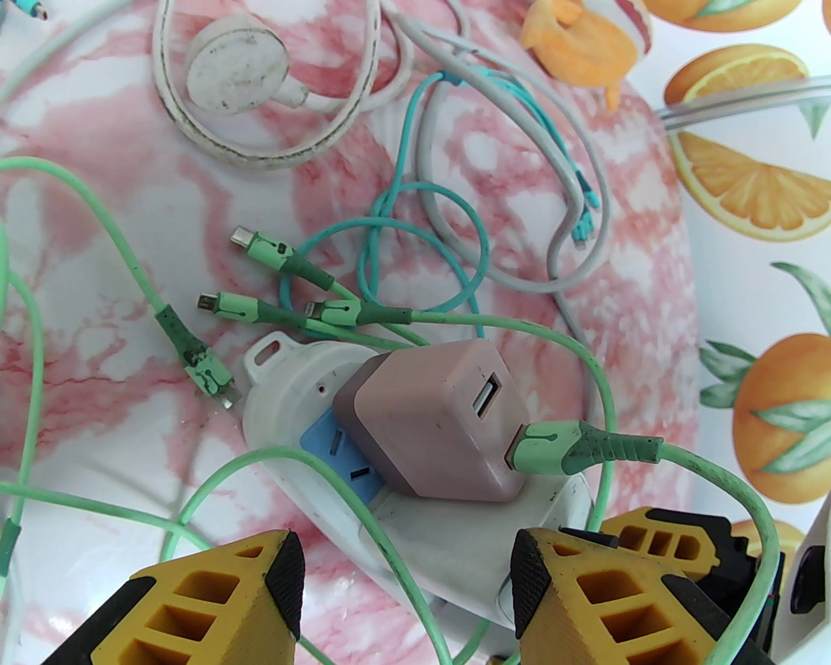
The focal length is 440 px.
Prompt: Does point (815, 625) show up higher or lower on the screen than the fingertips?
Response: lower

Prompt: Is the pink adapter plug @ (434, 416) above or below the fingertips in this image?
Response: above

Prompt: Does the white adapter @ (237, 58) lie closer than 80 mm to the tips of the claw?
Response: no

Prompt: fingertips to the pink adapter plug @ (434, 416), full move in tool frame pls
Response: right: 13 mm / up: 20 mm / forward: 19 mm

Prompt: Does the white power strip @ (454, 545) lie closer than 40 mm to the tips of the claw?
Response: yes

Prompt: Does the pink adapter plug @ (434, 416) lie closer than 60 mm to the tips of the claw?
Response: yes

